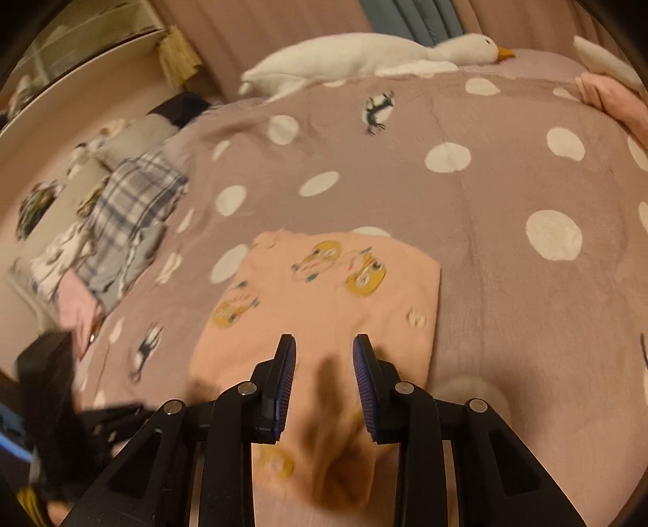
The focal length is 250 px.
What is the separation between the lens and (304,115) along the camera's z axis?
43.3 centimetres

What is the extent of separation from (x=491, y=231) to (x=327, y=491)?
23.9 centimetres

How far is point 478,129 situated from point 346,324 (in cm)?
34.4

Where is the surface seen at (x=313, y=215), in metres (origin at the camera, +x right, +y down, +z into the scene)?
(-0.014, -0.085, 0.328)

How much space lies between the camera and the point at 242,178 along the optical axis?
47.1cm

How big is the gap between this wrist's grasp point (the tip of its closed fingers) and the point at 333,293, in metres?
0.062

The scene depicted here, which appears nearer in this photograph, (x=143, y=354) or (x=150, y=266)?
(x=143, y=354)

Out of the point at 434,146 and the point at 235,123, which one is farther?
the point at 235,123

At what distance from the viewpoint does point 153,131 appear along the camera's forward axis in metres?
0.875

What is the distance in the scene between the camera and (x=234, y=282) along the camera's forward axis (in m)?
0.251

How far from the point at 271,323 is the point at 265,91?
64.0 cm

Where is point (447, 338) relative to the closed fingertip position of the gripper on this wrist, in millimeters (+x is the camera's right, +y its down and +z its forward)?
(83, 3, 23)

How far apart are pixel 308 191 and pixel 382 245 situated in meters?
0.223

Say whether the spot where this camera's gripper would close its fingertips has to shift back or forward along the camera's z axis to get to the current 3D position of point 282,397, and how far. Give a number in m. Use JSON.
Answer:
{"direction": "back", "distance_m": 0.049}

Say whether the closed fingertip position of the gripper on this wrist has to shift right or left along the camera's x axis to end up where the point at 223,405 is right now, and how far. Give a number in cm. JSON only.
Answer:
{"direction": "left", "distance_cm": 3.3}

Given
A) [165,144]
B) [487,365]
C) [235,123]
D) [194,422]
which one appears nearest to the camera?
[194,422]

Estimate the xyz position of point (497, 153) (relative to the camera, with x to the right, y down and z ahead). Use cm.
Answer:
(23.4, -16.9, 24.5)

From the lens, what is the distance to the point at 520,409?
0.099m

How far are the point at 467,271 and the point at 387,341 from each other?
0.304ft

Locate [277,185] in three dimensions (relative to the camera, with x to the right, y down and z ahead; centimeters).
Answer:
(-8.6, -17.5, 43.7)

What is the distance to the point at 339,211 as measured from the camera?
0.310 m

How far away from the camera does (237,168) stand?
477 millimetres

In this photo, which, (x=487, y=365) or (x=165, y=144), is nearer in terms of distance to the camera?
(x=487, y=365)

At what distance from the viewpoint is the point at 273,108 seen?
444 millimetres

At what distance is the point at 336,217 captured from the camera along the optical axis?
305 millimetres

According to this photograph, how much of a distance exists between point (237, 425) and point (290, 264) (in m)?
0.181

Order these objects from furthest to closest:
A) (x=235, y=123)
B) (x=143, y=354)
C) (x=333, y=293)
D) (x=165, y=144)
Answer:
(x=165, y=144), (x=235, y=123), (x=143, y=354), (x=333, y=293)
